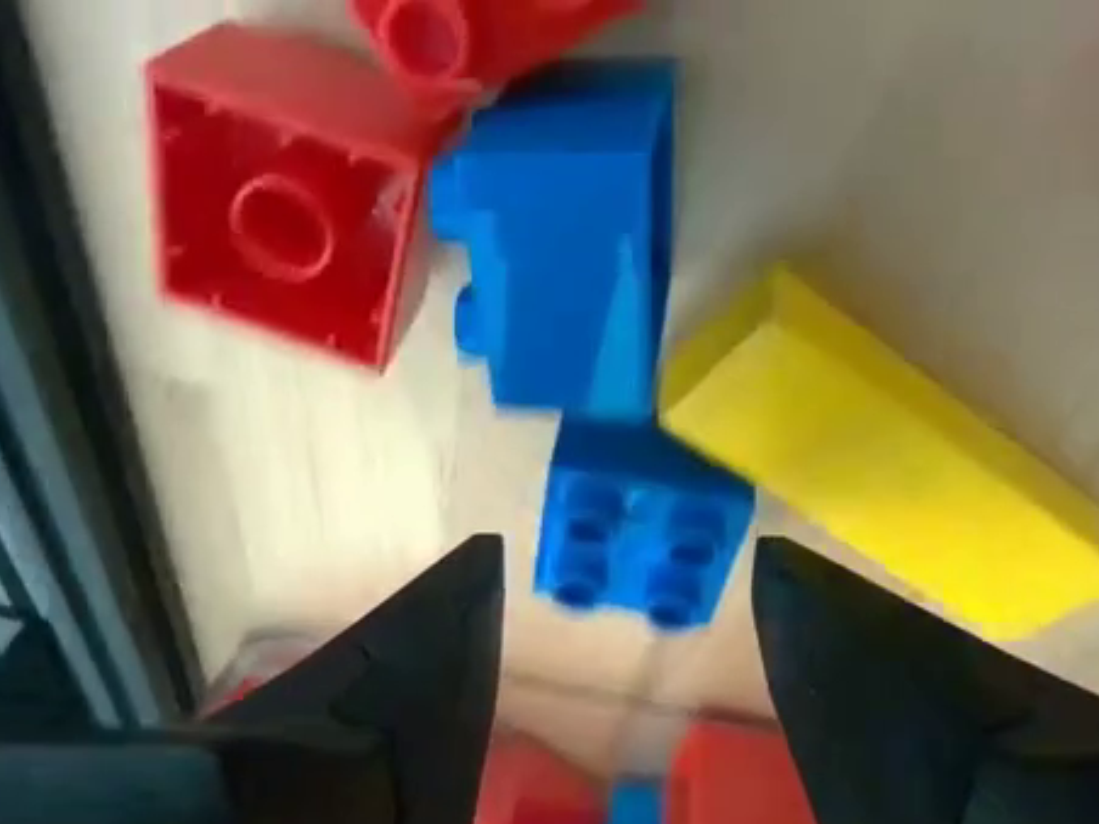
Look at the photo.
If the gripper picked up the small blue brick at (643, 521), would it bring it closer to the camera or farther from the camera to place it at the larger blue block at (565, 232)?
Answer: closer
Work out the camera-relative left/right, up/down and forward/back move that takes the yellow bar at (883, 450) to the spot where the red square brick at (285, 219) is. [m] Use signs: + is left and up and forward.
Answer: (+0.079, +0.029, -0.010)
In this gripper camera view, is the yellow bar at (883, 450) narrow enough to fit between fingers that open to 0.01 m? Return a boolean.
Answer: False
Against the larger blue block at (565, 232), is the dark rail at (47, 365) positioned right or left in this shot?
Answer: left
